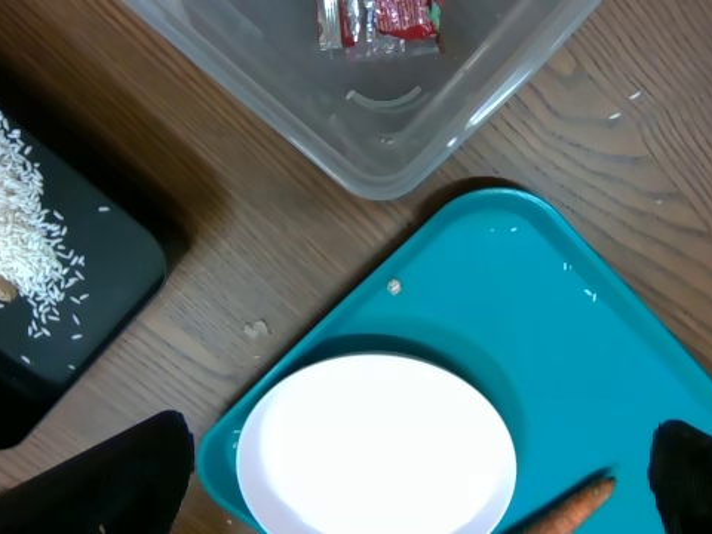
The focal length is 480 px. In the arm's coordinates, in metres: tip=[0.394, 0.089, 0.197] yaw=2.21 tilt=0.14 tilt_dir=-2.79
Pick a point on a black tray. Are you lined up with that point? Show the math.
Black tray: at (3, 390)
Going straight down, the gripper lands at: (407, 218)
Offset right in the picture ≈ -0.263 m
Offset up in the picture ≈ -0.112 m
Picture right, in the arm's axes = (cos(yaw), sin(yaw)) = (cos(2.21), sin(2.21)) = (-0.597, 0.803)
Picture up, in the arm's axes = (-sin(yaw), cos(yaw)) = (-0.803, -0.597)
Move = offset right × picture right + offset up × picture up = -0.263 × (-0.597, 0.803) + (-0.112) × (-0.803, -0.597) = (0.247, -0.144) m
Goal = tip + move = (0.394, 0.089) + (0.247, -0.144) = (0.641, -0.055) m
Distance to move = √(0.247² + (-0.144)²) = 0.286 m
Lined up (within 0.02 m)? 0.286 ≥ 0.02, so no
